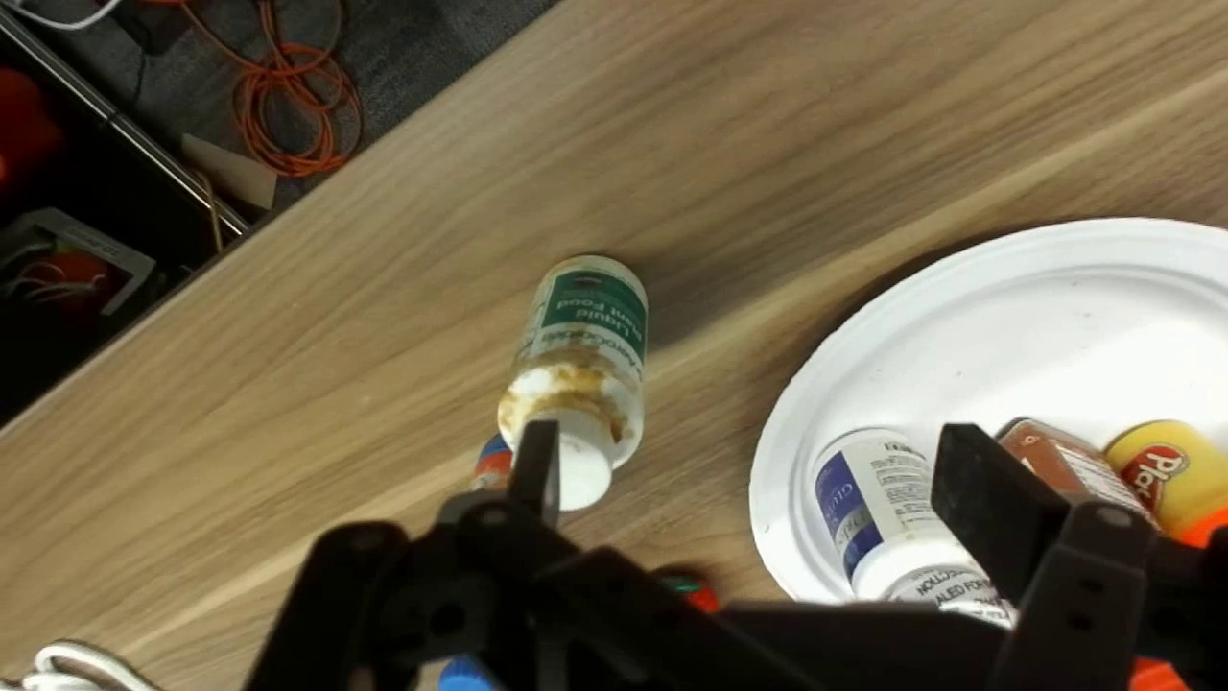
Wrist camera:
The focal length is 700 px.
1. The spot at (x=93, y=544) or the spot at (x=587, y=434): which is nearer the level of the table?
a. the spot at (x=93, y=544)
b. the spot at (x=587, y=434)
a. the spot at (x=93, y=544)
